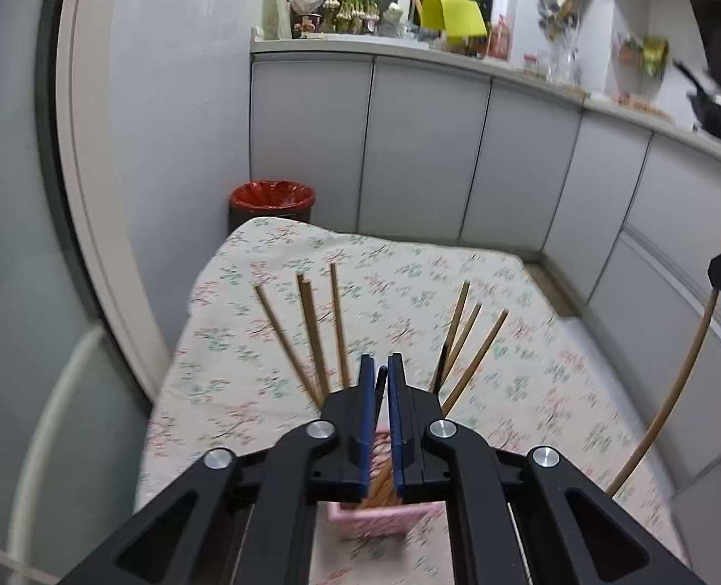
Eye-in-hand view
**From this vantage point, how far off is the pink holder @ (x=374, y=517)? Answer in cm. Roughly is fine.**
18 centimetres

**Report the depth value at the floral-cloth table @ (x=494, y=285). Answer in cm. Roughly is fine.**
59 centimetres

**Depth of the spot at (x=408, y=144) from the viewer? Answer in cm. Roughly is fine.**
103 centimetres

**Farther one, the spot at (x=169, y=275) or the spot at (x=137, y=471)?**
the spot at (x=169, y=275)

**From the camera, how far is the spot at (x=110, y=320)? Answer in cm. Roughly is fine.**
26 centimetres

